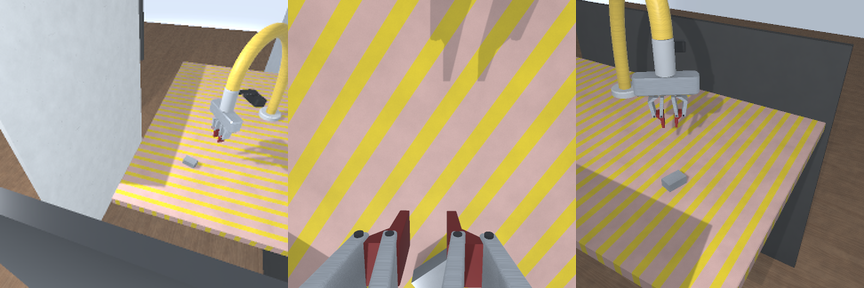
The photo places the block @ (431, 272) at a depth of 23.7 centimetres.
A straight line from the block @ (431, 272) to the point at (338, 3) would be 26.2 centimetres long.
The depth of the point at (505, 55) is 21.6 centimetres.
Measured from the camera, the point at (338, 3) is 21.7 centimetres away.
